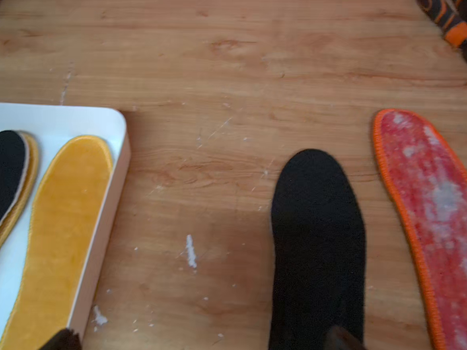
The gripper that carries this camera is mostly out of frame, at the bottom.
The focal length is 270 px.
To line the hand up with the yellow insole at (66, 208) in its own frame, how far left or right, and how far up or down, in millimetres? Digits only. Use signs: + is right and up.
-128, -39
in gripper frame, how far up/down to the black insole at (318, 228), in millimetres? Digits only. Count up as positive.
-45
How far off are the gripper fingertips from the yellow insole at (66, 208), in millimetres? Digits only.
204
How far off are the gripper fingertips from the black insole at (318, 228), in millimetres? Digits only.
174
